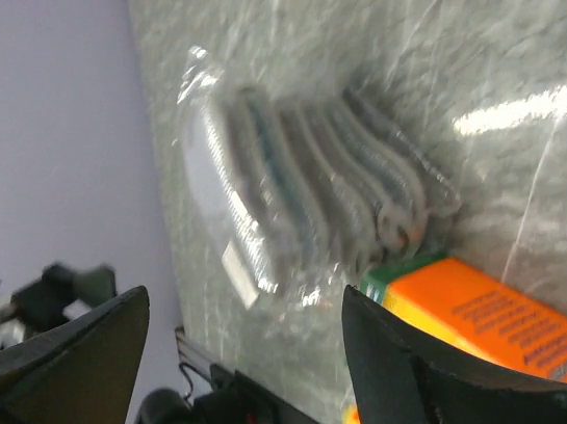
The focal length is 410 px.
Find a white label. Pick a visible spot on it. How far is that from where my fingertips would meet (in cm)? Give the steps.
Where the fingertips would meet: at (243, 298), depth ≈ 14.9 cm
White label: at (241, 280), depth ≈ 26.3 cm
Forward = object depth - fingertip depth = 26.3 - 14.9 = 11.4 cm
Right of the fingertips ≈ -0.5 cm
Down from the fingertips ≈ 0.3 cm
Distance = √(forward² + right² + down²) = √(11.4² + (-0.5)² + 0.3²) = 11.4 cm
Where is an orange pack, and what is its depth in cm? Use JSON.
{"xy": [442, 296], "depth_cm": 21.0}
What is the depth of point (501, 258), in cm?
22.7
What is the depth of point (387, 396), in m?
0.096
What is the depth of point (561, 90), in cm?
18.8
